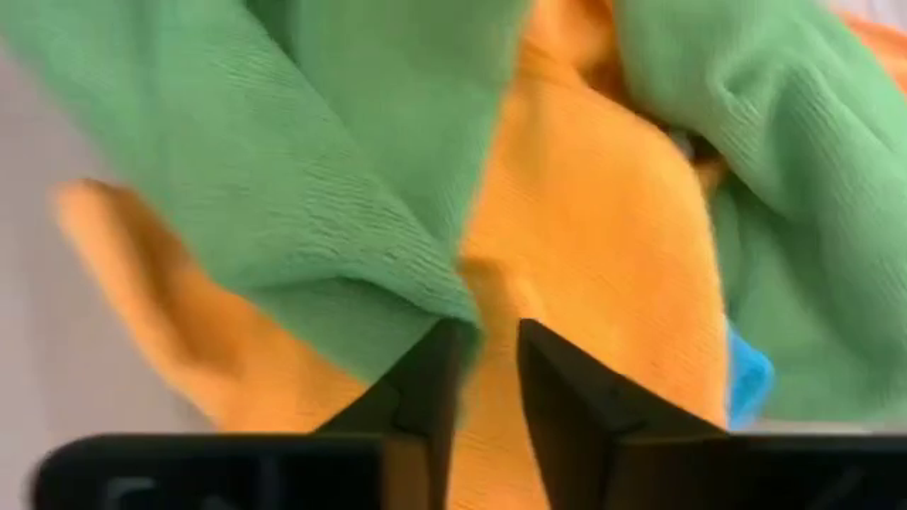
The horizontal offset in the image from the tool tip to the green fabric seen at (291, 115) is 5.2 centimeters to the left.
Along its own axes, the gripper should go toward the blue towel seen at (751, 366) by 9.0 centimeters to the right and 3.1 centimeters down.
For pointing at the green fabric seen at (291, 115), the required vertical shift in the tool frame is up.
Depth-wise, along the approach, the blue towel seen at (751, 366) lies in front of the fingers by 3.4 centimeters.
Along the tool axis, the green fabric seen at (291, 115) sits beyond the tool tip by 2.9 centimeters.
